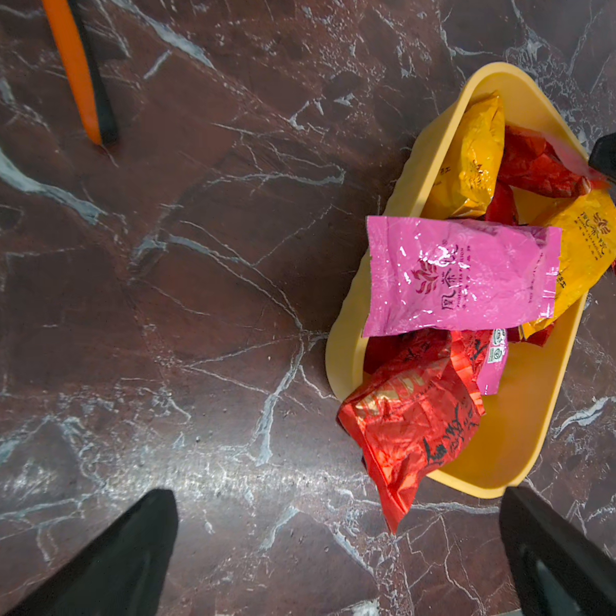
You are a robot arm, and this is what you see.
Prompt: Would you disagree or agree with calling it a mistake to say the pink sachet located at 459,274 is left of the gripper from the camera's view?
Response: agree

Prompt: If the camera pans left, will the red sachet located at 411,414 drift toward the middle of the frame?
Response: no

Prompt: From the camera's view, if a tape measure were pulled out from the gripper to reach the pink sachet located at 459,274, which way would it extend, right or left?
Response: right

Prompt: To put the red sachet located at 411,414 at the image centre by turning the camera, should the camera turn right or left?
Response: right

